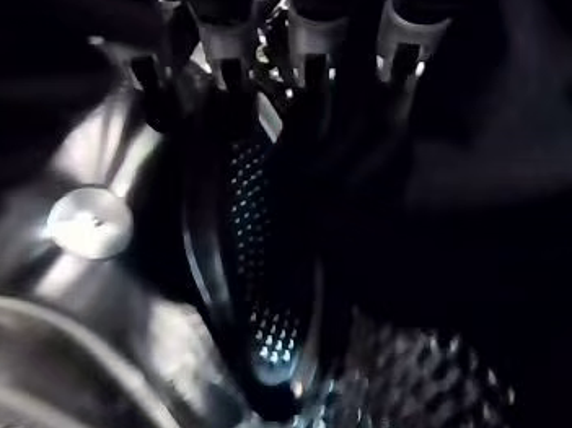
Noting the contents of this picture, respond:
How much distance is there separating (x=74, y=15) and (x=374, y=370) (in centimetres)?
7.8

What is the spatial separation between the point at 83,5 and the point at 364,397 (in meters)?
0.080

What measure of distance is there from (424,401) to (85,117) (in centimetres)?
9.3

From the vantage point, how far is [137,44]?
0.302 ft

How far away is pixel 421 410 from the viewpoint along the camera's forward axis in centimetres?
9.8

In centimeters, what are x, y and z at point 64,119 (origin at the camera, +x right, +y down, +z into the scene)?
(-3.7, -1.6, 8.6)

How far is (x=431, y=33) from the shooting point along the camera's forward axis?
103mm

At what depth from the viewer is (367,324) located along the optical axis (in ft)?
0.322

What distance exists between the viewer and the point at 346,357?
9.7 cm

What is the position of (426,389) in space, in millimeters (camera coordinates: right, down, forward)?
(27, 34, 99)

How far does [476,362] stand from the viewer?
0.399 ft

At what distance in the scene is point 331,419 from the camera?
0.381 feet

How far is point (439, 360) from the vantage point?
0.331 ft

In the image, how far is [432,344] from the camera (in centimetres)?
10.7

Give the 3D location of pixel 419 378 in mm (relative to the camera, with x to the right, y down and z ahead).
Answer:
(26, 32, 98)
